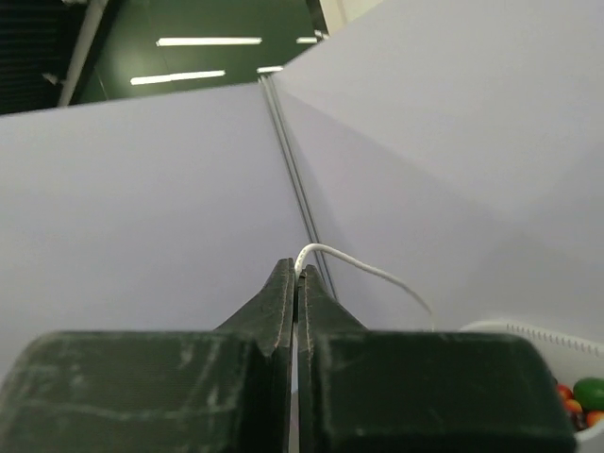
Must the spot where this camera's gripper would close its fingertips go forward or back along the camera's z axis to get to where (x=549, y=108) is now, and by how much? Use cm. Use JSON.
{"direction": "forward", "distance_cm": 50.8}

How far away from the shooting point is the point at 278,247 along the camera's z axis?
3.866 ft

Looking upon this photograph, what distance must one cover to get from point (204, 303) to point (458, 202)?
2.319ft

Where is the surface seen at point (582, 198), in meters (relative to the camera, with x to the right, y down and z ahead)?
(0.507, -0.050, 0.663)

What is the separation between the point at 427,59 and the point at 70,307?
3.185 ft

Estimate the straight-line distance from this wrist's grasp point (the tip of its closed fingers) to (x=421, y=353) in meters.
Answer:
0.117

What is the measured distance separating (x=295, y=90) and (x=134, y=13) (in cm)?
360.5

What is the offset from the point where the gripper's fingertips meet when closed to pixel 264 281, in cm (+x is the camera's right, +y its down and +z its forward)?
(-11.6, 15.3, 98.9)

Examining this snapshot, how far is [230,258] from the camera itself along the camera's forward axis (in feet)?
3.535

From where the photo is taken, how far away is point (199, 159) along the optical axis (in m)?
1.048

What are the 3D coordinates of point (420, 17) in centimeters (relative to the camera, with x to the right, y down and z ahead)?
(25.0, -44.6, 78.2)

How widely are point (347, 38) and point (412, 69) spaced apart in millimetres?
212

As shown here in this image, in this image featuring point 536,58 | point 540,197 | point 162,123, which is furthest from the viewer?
point 162,123

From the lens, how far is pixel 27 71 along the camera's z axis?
383.1cm

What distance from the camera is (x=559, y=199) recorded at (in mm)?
692

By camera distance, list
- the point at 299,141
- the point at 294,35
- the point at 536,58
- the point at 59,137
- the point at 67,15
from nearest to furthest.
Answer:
1. the point at 536,58
2. the point at 59,137
3. the point at 299,141
4. the point at 294,35
5. the point at 67,15

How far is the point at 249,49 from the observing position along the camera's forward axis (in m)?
3.330

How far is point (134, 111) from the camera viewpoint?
955 millimetres

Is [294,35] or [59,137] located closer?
[59,137]

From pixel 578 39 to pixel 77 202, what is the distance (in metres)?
1.046

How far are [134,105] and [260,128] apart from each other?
14.92 inches

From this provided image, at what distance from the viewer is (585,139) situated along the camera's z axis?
63.3 centimetres

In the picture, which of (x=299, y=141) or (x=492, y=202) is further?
(x=299, y=141)

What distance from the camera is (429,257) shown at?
0.957 m

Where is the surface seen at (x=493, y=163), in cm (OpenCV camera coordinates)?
(39.5, -13.0, 76.4)

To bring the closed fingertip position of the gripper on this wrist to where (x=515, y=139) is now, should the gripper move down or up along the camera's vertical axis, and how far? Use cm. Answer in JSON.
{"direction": "up", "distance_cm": 18.8}

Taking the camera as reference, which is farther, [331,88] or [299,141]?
[299,141]
